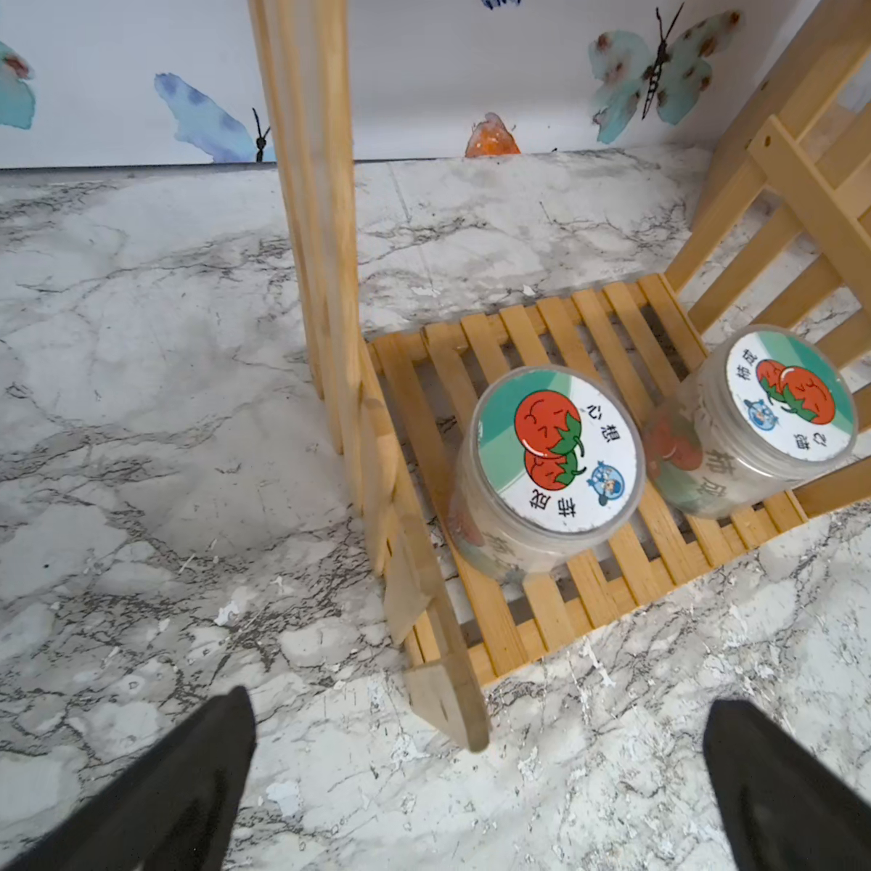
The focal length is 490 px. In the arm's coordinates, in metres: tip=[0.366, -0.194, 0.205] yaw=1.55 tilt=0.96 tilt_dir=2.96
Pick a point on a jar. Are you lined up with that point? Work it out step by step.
Jar: at (754, 427)
Going straight down, the gripper lands at: (457, 718)
Offset right in the picture ≈ 0.159 m
Offset up in the picture ≈ 0.119 m
Picture right, in the arm's axes = (cos(yaw), sin(yaw)) = (cos(1.55), sin(1.55)) = (0.021, 1.000)
Picture up, in the arm's axes = (-sin(yaw), cos(yaw)) = (-1.000, 0.021)
Move = offset right × picture right + offset up × picture up = 0.159 × (0.021, 1.000) + 0.119 × (-1.000, 0.021) = (-0.116, 0.161) m
Target = tip + move = (0.366, -0.194) + (-0.116, 0.161) = (0.250, -0.033) m
Distance to move = √((-0.116)² + 0.161²) = 0.198 m
Lined up (within 0.02 m)? 0.198 ≥ 0.02, so no
